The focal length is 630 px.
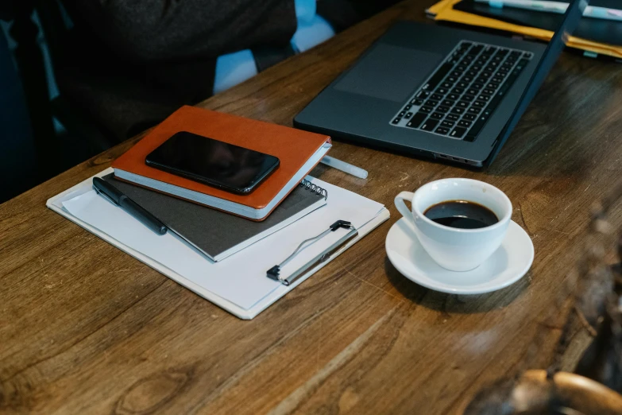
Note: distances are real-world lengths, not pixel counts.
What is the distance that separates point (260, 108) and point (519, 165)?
41 centimetres

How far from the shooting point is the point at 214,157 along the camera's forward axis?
2.59 ft

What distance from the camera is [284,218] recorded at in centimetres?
73

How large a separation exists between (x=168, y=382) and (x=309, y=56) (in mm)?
729

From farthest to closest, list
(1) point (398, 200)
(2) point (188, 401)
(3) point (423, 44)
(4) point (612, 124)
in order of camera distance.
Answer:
(3) point (423, 44), (4) point (612, 124), (1) point (398, 200), (2) point (188, 401)

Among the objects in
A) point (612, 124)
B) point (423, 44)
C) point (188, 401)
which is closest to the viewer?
point (188, 401)

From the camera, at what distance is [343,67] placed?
3.60 ft

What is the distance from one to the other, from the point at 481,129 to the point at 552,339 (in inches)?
13.9

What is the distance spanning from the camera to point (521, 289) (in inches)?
25.4

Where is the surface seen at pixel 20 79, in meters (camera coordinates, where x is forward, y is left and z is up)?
(1.37, 0.64, 0.28)

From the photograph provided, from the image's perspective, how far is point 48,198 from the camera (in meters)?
0.84

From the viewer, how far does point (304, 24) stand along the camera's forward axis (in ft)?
4.46

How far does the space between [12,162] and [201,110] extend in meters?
0.65

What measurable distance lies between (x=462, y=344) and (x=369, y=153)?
0.36 m

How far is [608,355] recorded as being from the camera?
1.72 ft

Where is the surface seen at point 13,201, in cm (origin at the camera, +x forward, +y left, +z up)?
(85, 40, 1)

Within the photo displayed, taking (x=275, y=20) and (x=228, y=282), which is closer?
(x=228, y=282)

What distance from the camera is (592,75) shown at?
102 cm

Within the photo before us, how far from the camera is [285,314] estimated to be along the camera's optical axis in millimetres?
640

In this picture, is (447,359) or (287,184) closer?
(447,359)

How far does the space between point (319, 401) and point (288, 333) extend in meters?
0.09

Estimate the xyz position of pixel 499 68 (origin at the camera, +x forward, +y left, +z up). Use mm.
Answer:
(997, -300, 221)

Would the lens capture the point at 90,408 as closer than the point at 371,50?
Yes
